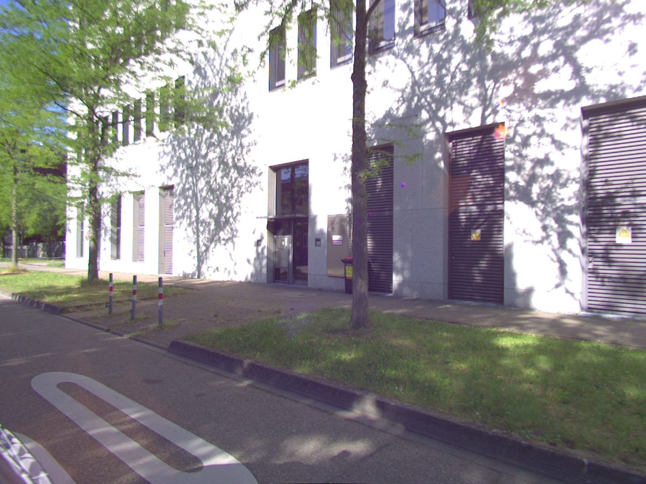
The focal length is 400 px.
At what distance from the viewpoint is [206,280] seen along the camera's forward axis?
17311mm

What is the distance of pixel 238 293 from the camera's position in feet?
42.8

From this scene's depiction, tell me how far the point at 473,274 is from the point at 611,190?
3349mm

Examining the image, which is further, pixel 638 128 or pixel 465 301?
pixel 465 301

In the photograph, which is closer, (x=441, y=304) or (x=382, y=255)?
(x=441, y=304)

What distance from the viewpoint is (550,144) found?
8.67 m

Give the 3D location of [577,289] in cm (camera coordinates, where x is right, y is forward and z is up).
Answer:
(524, 827, -96)

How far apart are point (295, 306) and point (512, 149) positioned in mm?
6315

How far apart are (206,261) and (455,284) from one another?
1095 cm

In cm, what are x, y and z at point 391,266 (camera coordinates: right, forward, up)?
(196, 1151, -69)

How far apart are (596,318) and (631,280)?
0.98 metres

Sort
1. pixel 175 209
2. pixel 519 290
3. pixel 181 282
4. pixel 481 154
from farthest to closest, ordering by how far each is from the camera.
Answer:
pixel 175 209, pixel 181 282, pixel 481 154, pixel 519 290

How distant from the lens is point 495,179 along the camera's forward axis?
9.66 m

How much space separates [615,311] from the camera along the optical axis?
26.3ft

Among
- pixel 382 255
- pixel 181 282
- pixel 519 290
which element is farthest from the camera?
pixel 181 282

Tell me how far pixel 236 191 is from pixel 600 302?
490 inches

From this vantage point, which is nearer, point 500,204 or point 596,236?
point 596,236

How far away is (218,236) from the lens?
55.3 feet

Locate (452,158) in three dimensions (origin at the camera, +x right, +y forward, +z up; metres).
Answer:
(3.35, 10.44, 2.12)

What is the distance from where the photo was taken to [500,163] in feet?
31.6

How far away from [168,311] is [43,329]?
8.53 ft

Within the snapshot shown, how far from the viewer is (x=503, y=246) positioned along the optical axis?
31.3 feet

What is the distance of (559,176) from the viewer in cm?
855
